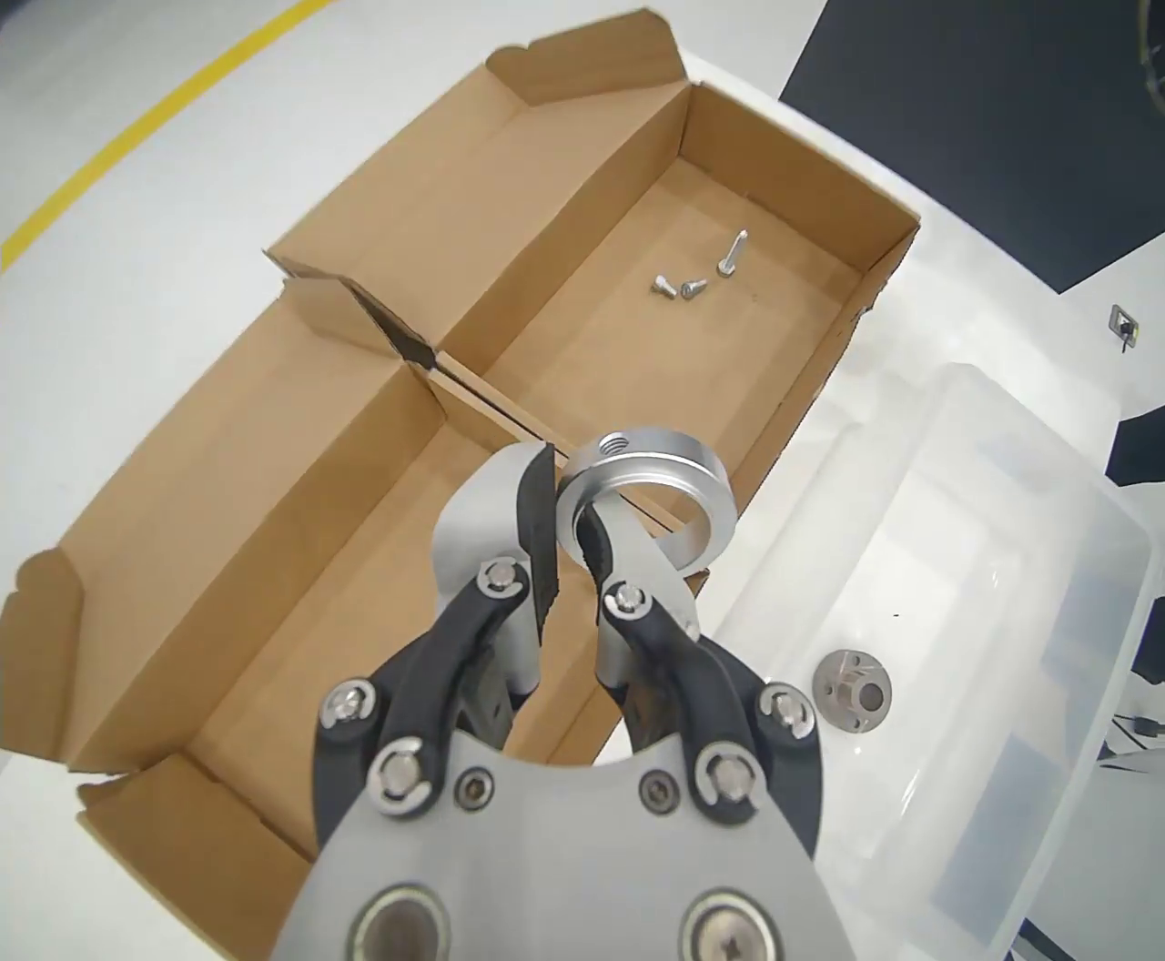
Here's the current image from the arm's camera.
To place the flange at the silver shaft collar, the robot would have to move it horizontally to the left in the image.
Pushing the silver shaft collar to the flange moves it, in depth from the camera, farther
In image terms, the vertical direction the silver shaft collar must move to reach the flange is down.
